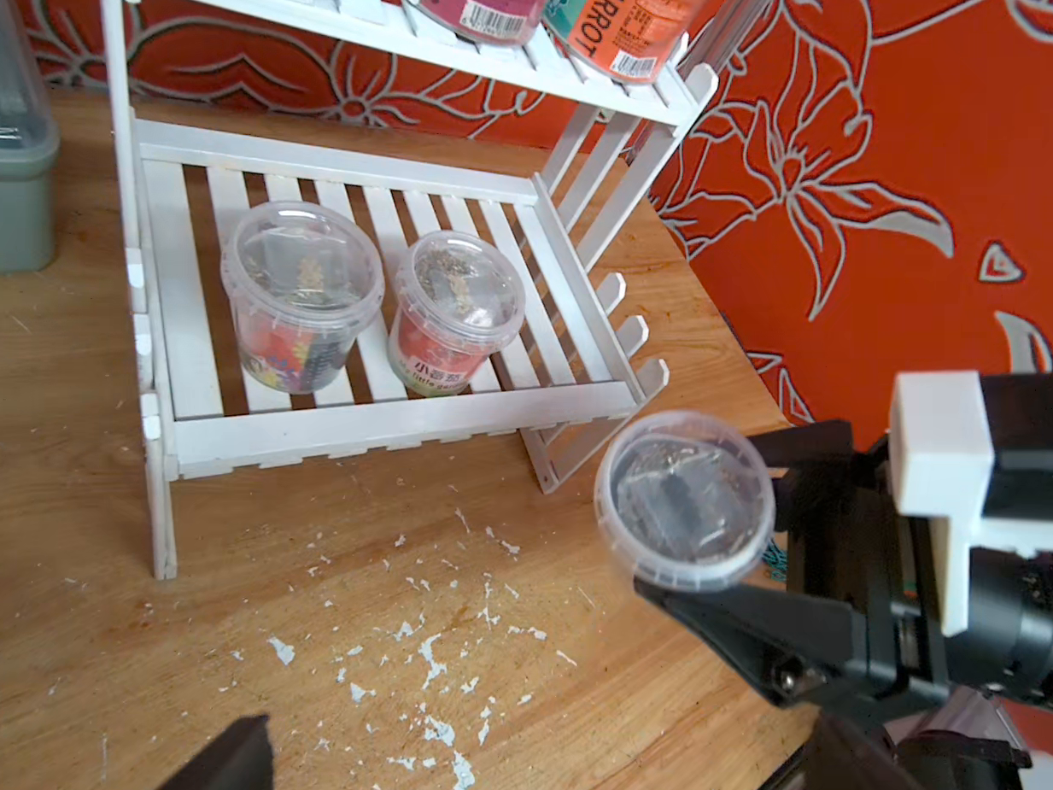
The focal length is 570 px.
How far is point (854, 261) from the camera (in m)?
0.714
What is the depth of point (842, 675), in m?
0.201
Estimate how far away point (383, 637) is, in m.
0.387
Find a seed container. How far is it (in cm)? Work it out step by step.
Location: (684, 500)
Edges: (594, 501), (775, 501)
Size in pixels = 775 - 594 = 181 px
Real size ≈ 7.0 cm
Distance = focal length × real size / size in pixels = 570 × 7.0 / 181 = 22.0 cm
